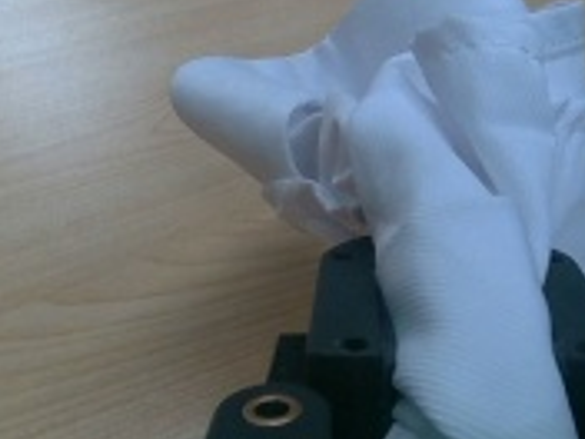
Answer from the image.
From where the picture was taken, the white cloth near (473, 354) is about 77 millimeters away.
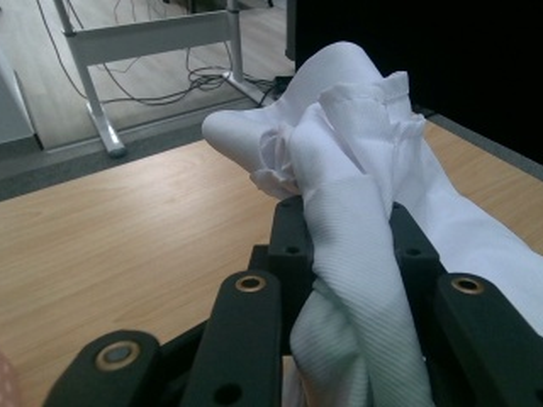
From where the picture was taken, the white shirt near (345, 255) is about 78 millimeters away.
